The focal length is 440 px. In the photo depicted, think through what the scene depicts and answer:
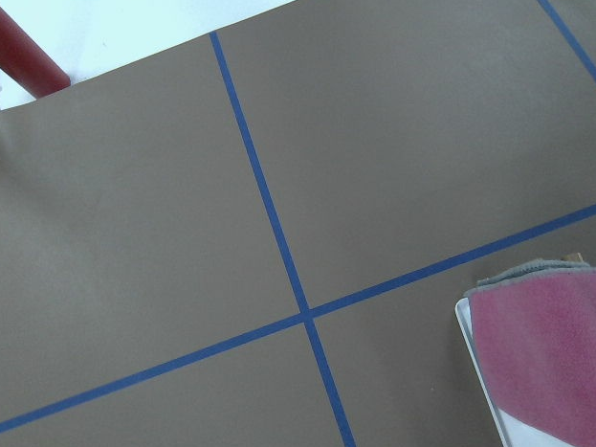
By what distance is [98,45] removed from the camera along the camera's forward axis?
75.8cm

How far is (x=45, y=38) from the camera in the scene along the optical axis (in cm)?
78.5

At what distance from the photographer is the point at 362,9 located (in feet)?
1.90

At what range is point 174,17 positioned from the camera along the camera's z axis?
753 mm

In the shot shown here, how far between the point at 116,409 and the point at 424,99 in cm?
48.2

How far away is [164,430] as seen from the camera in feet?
1.47

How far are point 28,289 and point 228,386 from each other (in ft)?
0.88

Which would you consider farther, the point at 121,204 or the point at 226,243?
the point at 121,204

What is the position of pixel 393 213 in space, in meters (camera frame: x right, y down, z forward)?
(0.104, -0.010, 0.485)

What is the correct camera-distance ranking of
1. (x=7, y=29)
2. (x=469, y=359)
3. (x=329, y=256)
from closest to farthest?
(x=469, y=359) < (x=329, y=256) < (x=7, y=29)

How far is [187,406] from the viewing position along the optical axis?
0.45m

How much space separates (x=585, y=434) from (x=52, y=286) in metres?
0.53

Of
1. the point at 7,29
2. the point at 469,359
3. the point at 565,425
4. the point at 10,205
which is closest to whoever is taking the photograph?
the point at 565,425

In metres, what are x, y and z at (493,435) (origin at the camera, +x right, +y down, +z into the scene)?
(0.178, 0.194, 0.405)

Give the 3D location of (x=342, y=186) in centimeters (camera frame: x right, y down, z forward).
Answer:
(5.1, -4.2, 50.5)

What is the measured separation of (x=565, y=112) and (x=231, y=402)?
0.48m

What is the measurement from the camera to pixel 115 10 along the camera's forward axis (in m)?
0.78

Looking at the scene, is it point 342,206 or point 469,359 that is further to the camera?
point 342,206

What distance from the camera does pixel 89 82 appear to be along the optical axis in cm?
60.7

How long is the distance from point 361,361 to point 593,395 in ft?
0.68

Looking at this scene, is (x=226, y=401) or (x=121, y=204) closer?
(x=226, y=401)

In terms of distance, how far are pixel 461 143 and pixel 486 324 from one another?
211 mm

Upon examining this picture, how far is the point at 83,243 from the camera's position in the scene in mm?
528
